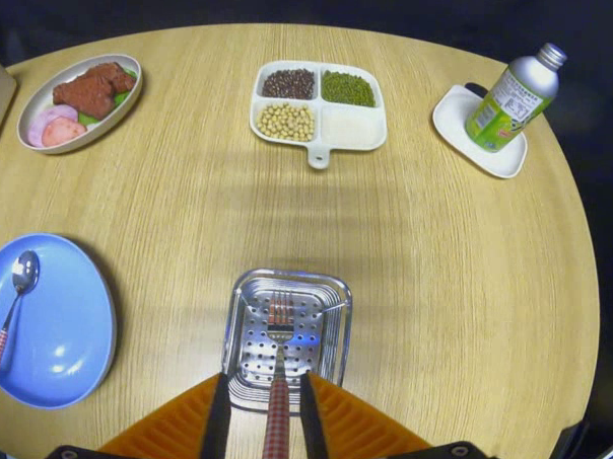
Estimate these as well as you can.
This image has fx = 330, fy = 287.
The spot at [207, 84] appears at a camera distance of 39.0 cm.
The spot at [499, 67] and the spot at [99, 143] differ in depth, and the closer of them is the spot at [99, 143].
The spot at [499, 67] and the spot at [304, 265] are 56.2 cm apart.
From the lens, the spot at [5, 226] is about 28.9 cm away.
The spot at [106, 319] sits 25.6 cm from the camera.
The distance from the camera to the spot at [304, 265] is 30.0 cm.
